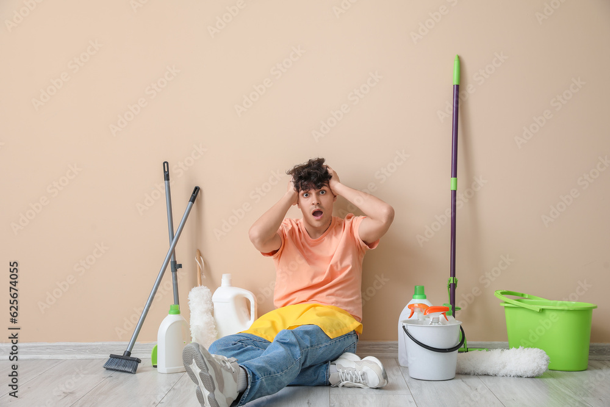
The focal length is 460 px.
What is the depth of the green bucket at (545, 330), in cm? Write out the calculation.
Edges: (495, 291), (597, 307)
True span ≈ 37.4 cm
Apparent span = √((597 − 495)² + (307 − 291)²) = 103 px
Distance = focal length × true span ÷ apparent span = 460 × 37.4 ÷ 103 = 167.0 cm
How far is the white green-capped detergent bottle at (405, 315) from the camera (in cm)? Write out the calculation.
Edges: (424, 291), (398, 359)
True span ≈ 28.0 cm
Apparent span = √((424 − 398)² + (359 − 291)²) = 73 px
Distance = focal length × true span ÷ apparent span = 460 × 28.0 ÷ 73 = 176.4 cm
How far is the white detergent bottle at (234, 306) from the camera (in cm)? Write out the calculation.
Edges: (226, 273), (226, 335)
True span ≈ 25.7 cm
Apparent span = 335 − 273 = 62 px
Distance = focal length × true span ÷ apparent span = 460 × 25.7 ÷ 62 = 190.7 cm
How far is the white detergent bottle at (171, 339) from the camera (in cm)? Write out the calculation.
Edges: (176, 305), (171, 373)
True span ≈ 25.9 cm
Apparent span = √((176 − 171)² + (373 − 305)²) = 68 px
Distance = focal length × true span ÷ apparent span = 460 × 25.9 ÷ 68 = 175.2 cm
